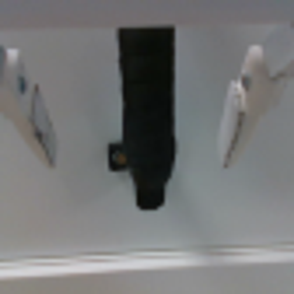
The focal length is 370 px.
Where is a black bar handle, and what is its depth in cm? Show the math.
Position in the image: (148, 110)
Endpoints: (124, 119), (173, 119)
Apparent size = 173 − 124 = 49 px
Physical size ≈ 2.6 cm
Distance = focal length × physical size ÷ apparent size = 370 × 2.6 ÷ 49 = 19.6 cm
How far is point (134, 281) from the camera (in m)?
0.318
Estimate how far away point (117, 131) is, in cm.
27.4
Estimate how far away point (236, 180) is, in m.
0.296
